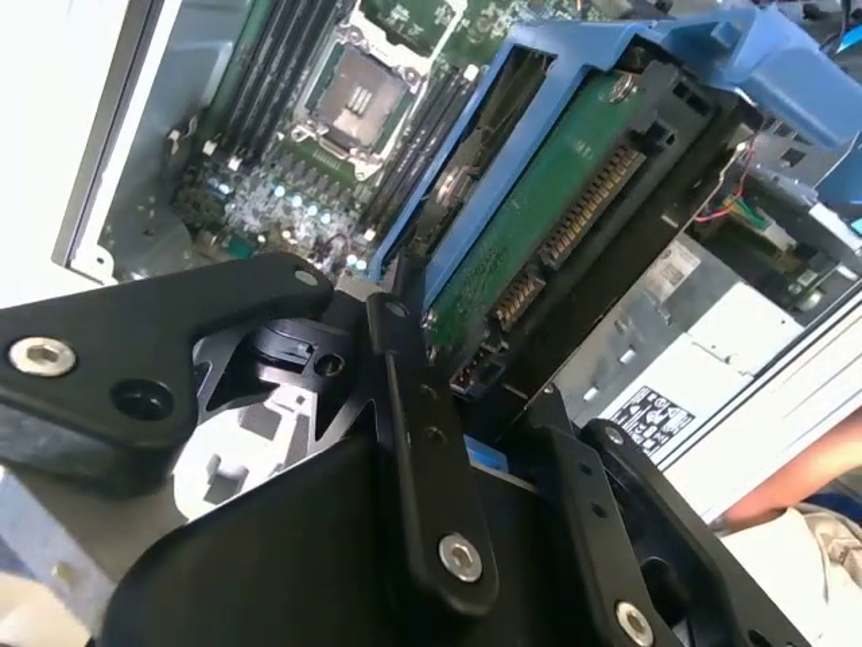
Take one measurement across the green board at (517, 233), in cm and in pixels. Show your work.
Physical span ≈ 6.3 cm
Endpoints: (440, 346), (608, 100)
Span in the image = √((608 - 440)² + (346 - 100)²) = 298 px
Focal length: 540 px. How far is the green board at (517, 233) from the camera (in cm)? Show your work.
Depth = focal length × physical span / span in the image = 540 × 6.3 / 298 = 11.4 cm
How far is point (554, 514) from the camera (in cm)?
8.8
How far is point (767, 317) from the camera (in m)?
0.329
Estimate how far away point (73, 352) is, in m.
0.068
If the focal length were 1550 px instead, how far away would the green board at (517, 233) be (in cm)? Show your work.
Depth = focal length × physical span / span in the image = 1550 × 6.3 / 298 = 32.8 cm
